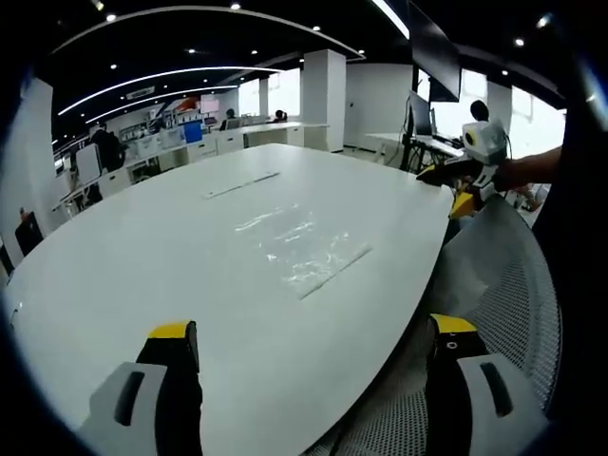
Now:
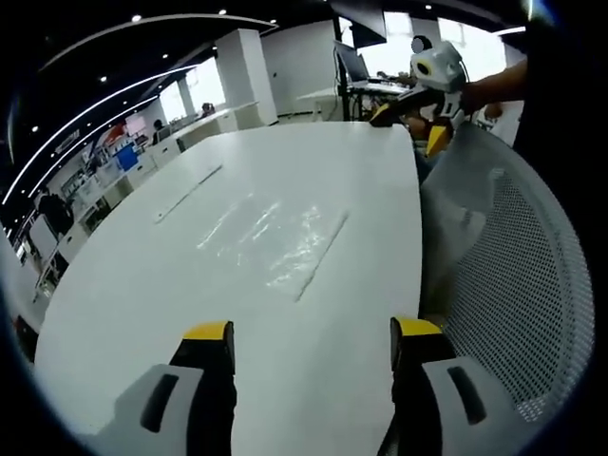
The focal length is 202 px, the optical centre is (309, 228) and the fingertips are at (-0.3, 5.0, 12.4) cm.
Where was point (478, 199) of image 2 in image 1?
[487, 269]
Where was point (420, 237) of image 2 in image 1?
[425, 287]
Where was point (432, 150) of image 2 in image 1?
[456, 213]
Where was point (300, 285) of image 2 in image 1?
[308, 288]
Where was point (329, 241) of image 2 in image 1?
[346, 264]
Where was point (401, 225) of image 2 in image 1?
[412, 272]
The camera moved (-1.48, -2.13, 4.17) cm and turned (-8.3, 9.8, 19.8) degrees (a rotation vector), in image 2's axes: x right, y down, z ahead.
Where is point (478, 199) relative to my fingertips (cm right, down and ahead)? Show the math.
Same point in image 1: (487, 269)
Lens distortion: too large to triangulate
Depth ≈ 19.1 cm
Right of the camera ≈ 22.1 cm
Down from the camera ≈ -3.9 cm
From the fingertips = (right, down, depth) − fingertips = (22.1, -3.9, 19.1) − (-0.3, 5.0, 12.4) = (22.4, -8.9, 6.7) cm
Would closing now pinch that exact spot? no
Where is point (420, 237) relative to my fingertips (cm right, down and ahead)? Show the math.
Same point in image 1: (425, 287)
Lens distortion: too large to triangulate
Depth ≈ 26.4 cm
Right of the camera ≈ 16.4 cm
Down from the camera ≈ 1.4 cm
From the fingertips = (right, down, depth) − fingertips = (16.4, 1.4, 26.4) − (-0.3, 5.0, 12.4) = (16.7, -3.6, 14.0) cm
Would closing now pinch that exact spot? no
